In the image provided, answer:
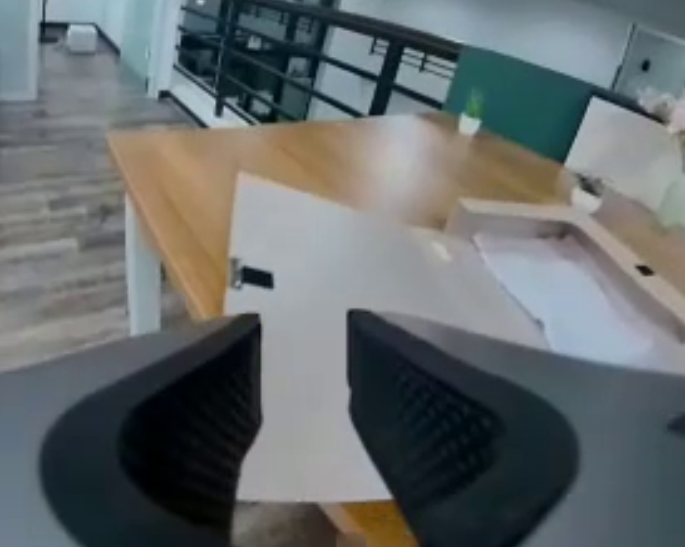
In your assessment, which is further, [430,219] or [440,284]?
[430,219]

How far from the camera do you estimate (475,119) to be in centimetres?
91.6

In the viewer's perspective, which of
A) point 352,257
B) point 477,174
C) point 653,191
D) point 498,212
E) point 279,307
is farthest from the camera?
point 653,191

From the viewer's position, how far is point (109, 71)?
282.8cm

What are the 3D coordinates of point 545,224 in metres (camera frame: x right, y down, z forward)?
(0.279, -0.053, 0.500)

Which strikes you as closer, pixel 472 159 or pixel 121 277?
pixel 472 159

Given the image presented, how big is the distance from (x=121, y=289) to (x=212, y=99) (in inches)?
73.18

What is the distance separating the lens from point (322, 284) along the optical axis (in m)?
0.37

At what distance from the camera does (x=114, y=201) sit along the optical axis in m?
1.52

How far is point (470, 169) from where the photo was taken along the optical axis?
2.447 ft

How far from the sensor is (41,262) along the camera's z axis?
1.15 metres

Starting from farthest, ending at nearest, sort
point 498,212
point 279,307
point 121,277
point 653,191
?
point 121,277, point 653,191, point 498,212, point 279,307

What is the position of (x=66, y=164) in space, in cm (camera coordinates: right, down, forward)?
(-141.7, -46.4, 160.6)

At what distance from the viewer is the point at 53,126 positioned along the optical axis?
1.83 metres

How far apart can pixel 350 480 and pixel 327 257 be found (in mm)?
221

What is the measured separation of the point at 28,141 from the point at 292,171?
2045 millimetres

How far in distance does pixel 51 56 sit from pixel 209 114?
2.31 metres

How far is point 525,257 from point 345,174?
0.29 metres

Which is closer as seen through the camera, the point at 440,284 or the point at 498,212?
the point at 440,284

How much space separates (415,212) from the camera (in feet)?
1.80

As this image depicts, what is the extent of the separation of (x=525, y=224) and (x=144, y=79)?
3140 millimetres

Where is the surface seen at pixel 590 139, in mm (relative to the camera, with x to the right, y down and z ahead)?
(655, -300, 862)

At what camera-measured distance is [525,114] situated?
96.8 cm
